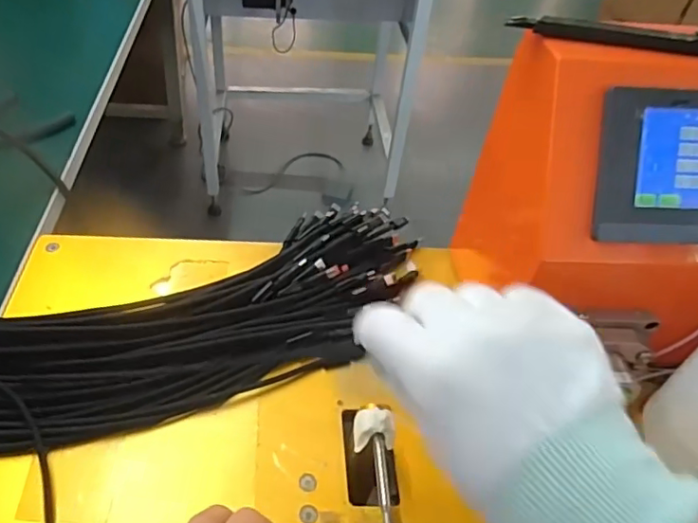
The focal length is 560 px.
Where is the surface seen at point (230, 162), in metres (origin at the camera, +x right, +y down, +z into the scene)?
(-0.407, -0.340, 1.871)

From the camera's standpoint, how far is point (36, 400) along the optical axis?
0.327m

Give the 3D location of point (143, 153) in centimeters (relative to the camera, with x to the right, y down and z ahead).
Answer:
(-62.1, -32.5, 162.6)

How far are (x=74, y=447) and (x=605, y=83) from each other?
363 mm

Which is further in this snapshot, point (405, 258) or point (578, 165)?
point (405, 258)

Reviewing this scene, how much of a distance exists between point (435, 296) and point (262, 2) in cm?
117.9

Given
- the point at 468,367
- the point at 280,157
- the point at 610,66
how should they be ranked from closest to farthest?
the point at 468,367 < the point at 610,66 < the point at 280,157

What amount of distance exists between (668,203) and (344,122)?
5.197 ft

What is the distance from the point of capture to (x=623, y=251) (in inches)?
13.19

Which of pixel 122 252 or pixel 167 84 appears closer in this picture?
pixel 122 252

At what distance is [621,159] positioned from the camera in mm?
320

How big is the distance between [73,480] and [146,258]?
0.175 metres

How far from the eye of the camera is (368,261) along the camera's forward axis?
1.451ft

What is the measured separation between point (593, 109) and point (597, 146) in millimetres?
20

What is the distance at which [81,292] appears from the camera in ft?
1.325

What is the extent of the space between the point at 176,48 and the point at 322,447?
1450 mm

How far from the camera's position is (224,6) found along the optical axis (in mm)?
1380

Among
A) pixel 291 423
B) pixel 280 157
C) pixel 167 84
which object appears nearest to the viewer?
pixel 291 423

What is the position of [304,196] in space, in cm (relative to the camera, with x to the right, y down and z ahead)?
(-13.5, -19.5, 164.8)

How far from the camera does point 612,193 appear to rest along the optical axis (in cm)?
32.3

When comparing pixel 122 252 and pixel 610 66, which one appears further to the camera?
pixel 122 252

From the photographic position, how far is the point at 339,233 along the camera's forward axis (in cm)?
44.1

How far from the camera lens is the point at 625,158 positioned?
32.0cm
